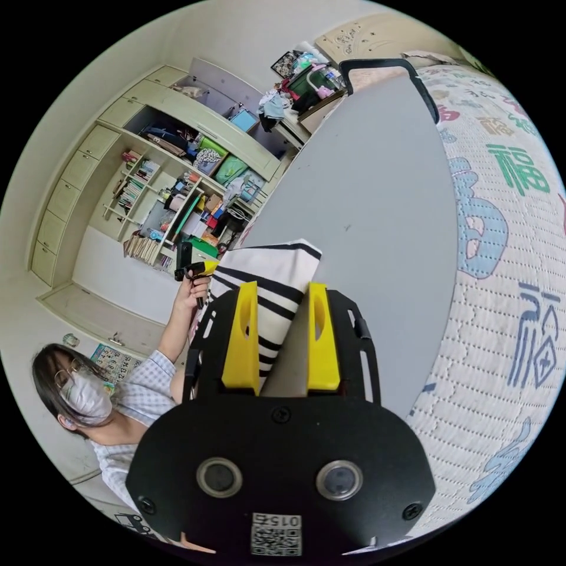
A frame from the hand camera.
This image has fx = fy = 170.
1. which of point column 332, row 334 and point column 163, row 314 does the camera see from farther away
point column 163, row 314
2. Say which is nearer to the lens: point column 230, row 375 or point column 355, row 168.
point column 230, row 375
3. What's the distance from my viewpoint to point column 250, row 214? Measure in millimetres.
2102 mm
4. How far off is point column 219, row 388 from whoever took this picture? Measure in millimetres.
57 mm
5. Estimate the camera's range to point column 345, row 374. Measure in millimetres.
62 mm
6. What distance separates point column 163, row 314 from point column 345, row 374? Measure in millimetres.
3042 mm
